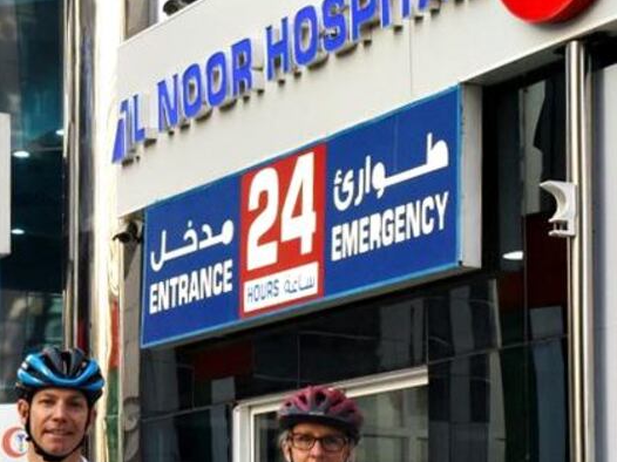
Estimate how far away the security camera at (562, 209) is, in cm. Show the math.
Edge pixels: (559, 180), (559, 238)
Physical size ≈ 25.0 cm
Apparent size = 238 − 180 = 58 px
Focal length ≈ 1810 px
Depth = focal length × physical size / apparent size = 1810 × 25.0 / 58 = 780.2 cm
